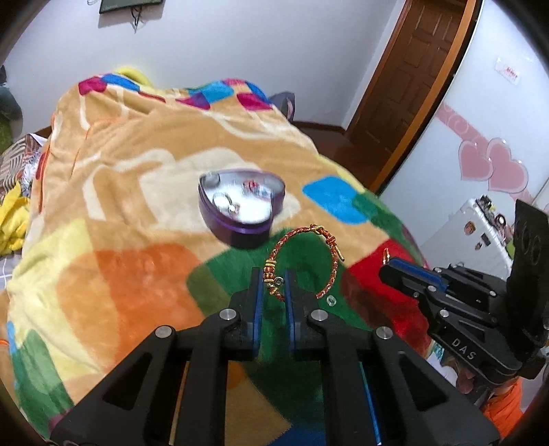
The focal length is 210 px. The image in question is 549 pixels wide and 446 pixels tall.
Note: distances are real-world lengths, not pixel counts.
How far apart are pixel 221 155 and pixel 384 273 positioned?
268 mm

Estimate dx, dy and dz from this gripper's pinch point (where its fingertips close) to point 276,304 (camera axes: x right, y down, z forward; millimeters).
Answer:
(1, 37, 43)

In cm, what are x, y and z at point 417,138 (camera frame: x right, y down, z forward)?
(78.6, -45.9, 91.0)

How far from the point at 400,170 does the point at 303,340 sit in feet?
4.22

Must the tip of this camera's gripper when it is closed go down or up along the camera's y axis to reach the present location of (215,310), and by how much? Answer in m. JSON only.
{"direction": "down", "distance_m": 0.037}

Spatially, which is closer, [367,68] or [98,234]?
[98,234]

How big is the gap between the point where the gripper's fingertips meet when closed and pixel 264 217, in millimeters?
78

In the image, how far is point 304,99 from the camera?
1649mm

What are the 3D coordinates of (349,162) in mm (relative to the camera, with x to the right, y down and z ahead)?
(656, -523, 1746)

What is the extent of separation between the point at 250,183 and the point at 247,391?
0.710 ft

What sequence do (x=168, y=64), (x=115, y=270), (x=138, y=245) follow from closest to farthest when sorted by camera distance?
(x=115, y=270), (x=138, y=245), (x=168, y=64)

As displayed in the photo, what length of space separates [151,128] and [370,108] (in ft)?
6.78

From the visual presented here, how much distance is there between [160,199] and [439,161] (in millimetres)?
1204

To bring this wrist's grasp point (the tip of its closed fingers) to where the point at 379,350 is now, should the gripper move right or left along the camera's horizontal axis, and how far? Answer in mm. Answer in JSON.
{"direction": "right", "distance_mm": 36}

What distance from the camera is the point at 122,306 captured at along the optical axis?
10.8 centimetres

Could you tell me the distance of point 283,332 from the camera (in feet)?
0.52

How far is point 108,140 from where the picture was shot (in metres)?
0.30

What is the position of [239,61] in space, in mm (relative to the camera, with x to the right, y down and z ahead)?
(-247, -1109, 1142)

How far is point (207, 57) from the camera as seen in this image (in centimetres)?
102.3

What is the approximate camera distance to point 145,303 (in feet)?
0.39

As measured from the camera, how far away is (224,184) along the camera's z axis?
0.25 meters

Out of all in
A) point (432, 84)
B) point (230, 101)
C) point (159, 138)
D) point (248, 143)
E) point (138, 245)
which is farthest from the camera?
point (432, 84)

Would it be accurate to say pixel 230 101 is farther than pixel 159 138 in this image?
Yes

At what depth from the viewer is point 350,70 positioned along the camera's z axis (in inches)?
59.58

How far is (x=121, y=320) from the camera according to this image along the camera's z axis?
10.1 cm

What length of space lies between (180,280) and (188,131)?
24.5cm

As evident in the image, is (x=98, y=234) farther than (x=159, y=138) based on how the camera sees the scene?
No
